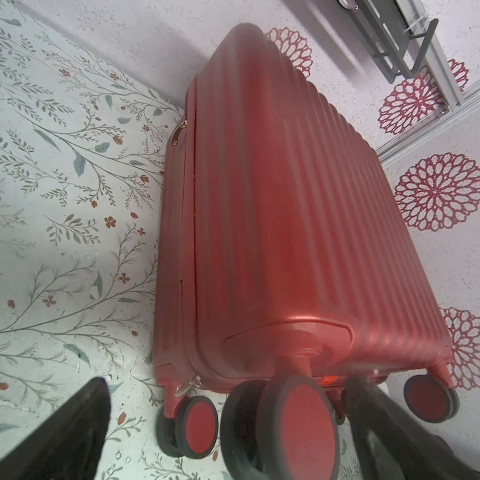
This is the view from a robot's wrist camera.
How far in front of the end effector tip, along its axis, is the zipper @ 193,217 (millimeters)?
Roughly 193 mm.
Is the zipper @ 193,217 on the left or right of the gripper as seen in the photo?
Left.
